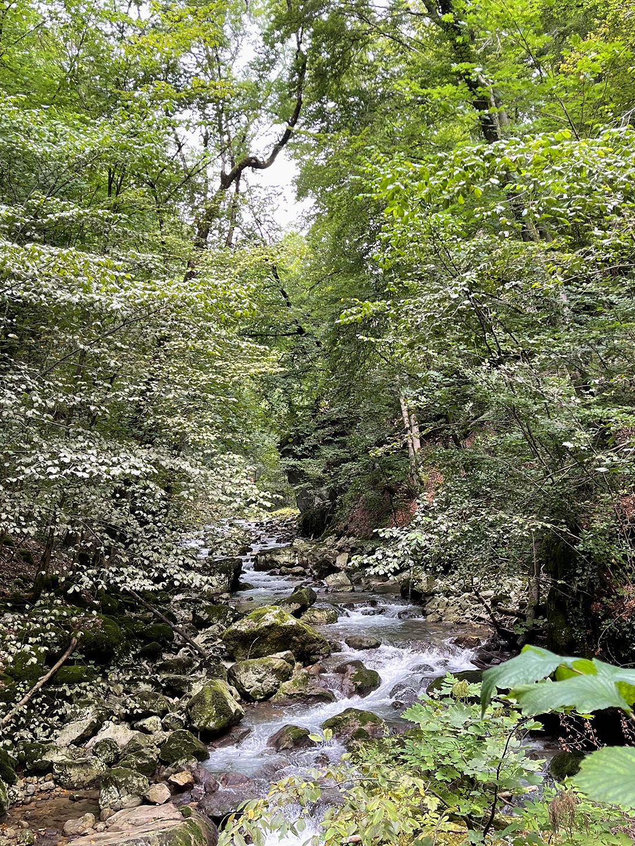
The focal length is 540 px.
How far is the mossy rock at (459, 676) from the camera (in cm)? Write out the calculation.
Edge pixels: (428, 684), (483, 674)
Physical size ≈ 34.3 cm
Size in the image = √((483 − 428)² + (684 − 674)²) = 56 px
Distance = focal length × physical size / size in the image = 540 × 34.3 / 56 = 330.8 cm
